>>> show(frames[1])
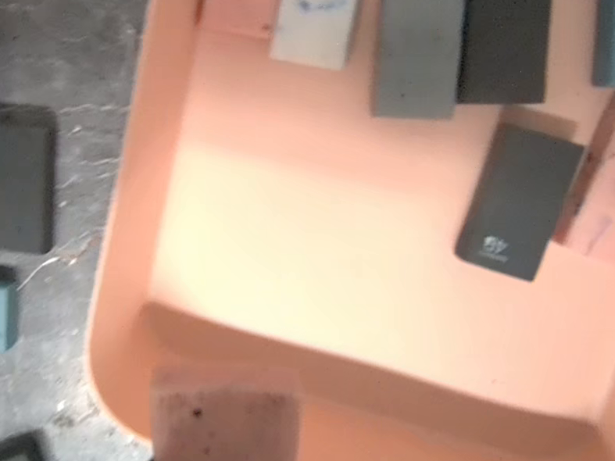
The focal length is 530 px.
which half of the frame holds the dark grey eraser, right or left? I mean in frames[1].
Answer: Right.
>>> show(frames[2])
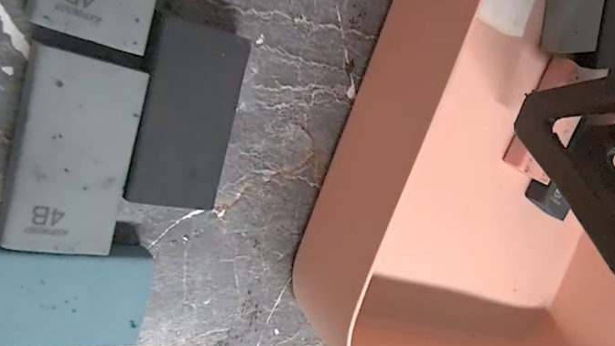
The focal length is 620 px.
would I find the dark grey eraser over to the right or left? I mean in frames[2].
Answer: Left.
